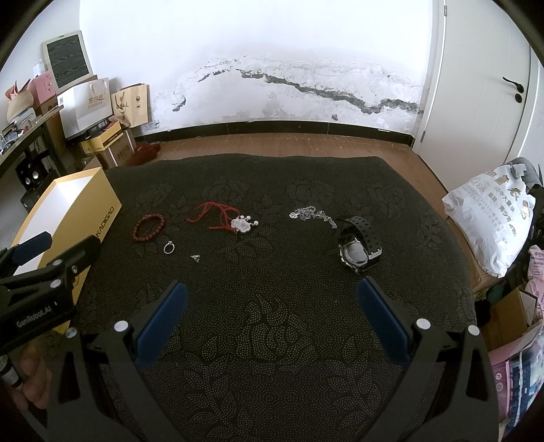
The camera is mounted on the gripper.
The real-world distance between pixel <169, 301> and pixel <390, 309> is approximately 4 in.
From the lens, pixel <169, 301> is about 3 in away.
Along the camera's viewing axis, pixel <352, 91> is 50 in out.
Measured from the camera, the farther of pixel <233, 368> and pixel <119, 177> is pixel <119, 177>.
